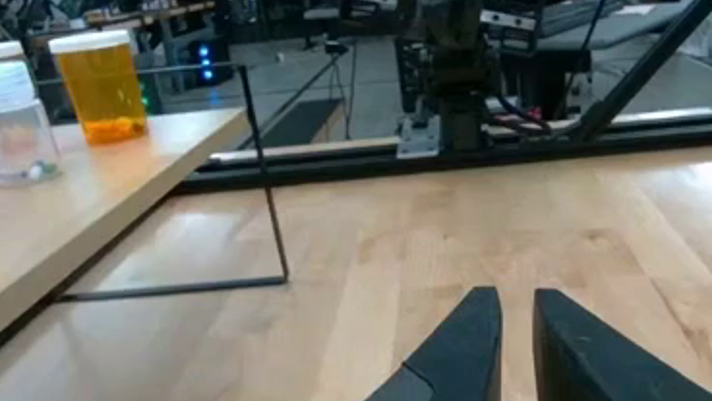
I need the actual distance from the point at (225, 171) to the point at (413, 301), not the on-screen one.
I'd say 416 millimetres.
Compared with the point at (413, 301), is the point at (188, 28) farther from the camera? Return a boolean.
true
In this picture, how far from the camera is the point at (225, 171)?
Roughly 813 millimetres from the viewpoint.
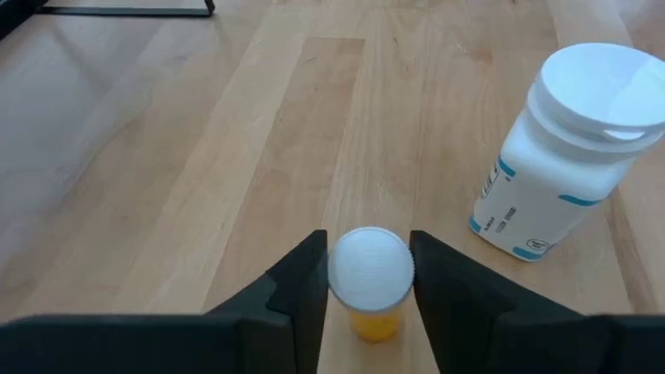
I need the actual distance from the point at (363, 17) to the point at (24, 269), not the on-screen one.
I'd say 289 millimetres.
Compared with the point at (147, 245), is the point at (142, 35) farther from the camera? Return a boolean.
true
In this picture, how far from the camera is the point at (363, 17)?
Roughly 285 millimetres from the viewpoint.
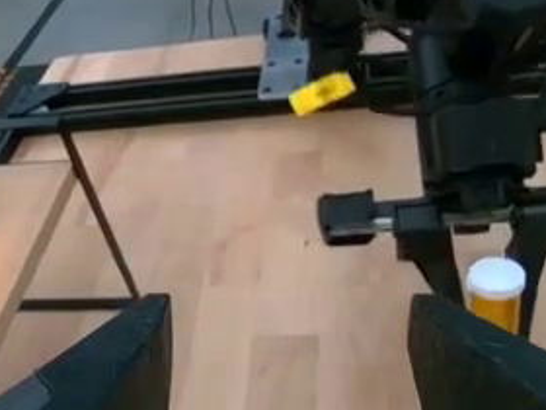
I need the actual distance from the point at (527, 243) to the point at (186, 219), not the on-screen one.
I'd say 307 millimetres.
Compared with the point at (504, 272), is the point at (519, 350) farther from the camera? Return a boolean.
false
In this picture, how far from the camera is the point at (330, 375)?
Roughly 429 millimetres from the viewpoint.
